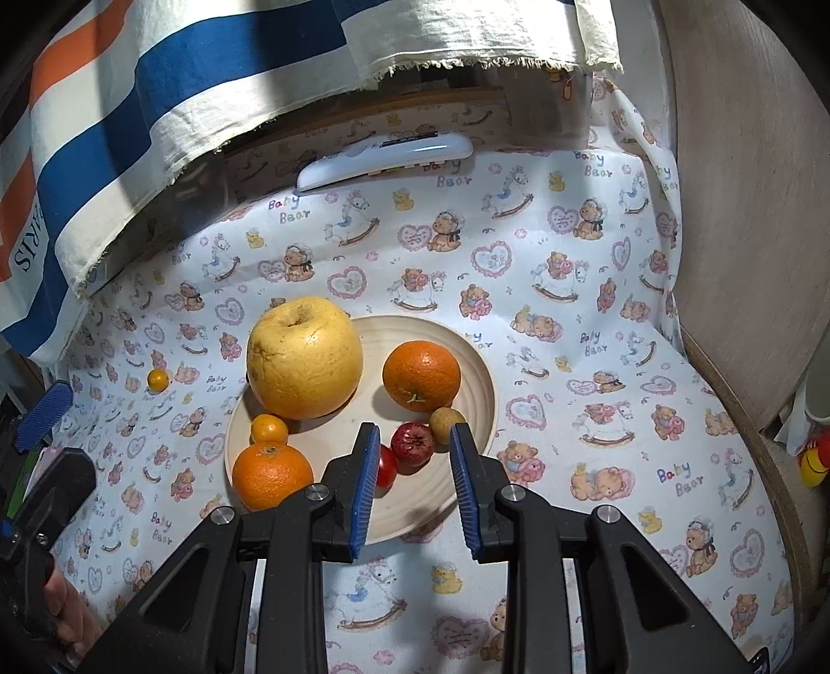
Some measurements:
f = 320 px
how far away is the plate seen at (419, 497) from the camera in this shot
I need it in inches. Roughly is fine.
7

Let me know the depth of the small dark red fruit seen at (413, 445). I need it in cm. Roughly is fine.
18

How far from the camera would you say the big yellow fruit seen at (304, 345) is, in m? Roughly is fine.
0.19

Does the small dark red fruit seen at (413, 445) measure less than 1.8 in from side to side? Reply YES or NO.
YES

